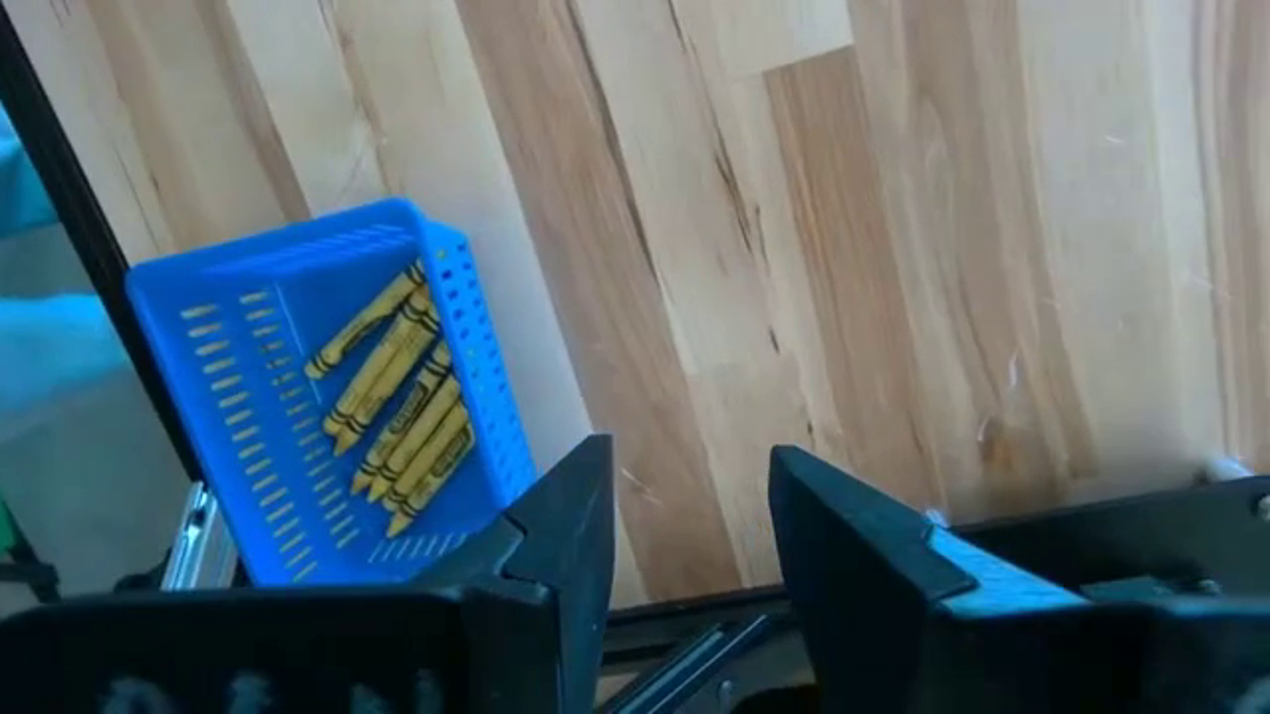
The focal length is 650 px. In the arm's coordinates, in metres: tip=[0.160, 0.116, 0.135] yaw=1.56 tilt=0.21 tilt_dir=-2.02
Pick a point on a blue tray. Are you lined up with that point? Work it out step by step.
Blue tray: pixel (245, 304)
Spot straight below the gripper: (748, 306)
Offset right in the picture ≈ -0.200 m
Offset up in the picture ≈ 0.000 m
Picture right, in the arm's axes = (cos(yaw), sin(yaw)) = (cos(1.56), sin(1.56)) = (0.011, 1.000)
Picture up, in the arm's axes = (-sin(yaw), cos(yaw)) = (-1.000, 0.011)
Move = offset right × picture right + offset up × picture up = -0.200 × (0.011, 1.000) + 0.000 × (-1.000, 0.011) = (-0.002, -0.200) m
New position = tip + move = (0.160, 0.116) + (-0.002, -0.200) = (0.158, -0.084) m
Distance to move = √((-0.002)² + (-0.200)²) = 0.200 m
Lined up (within 0.02 m)? 0.200 ≥ 0.02, so no
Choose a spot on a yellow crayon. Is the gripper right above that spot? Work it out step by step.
Yellow crayon: pixel (407, 280)
Spot straight below the gripper: (748, 306)
Offset right in the picture ≈ -0.136 m
Offset up in the picture ≈ 0.009 m
Picture right, in the arm's axes = (cos(yaw), sin(yaw)) = (cos(1.56), sin(1.56)) = (0.011, 1.000)
Picture up, in the arm's axes = (-sin(yaw), cos(yaw)) = (-1.000, 0.011)
Move = offset right × picture right + offset up × picture up = -0.136 × (0.011, 1.000) + 0.009 × (-1.000, 0.011) = (-0.010, -0.136) m
New position = tip + move = (0.160, 0.116) + (-0.010, -0.136) = (0.150, -0.020) m
Distance to move = √((-0.010)² + (-0.136)²) = 0.136 m
Lined up (within 0.02 m)? 0.136 ≥ 0.02, so no
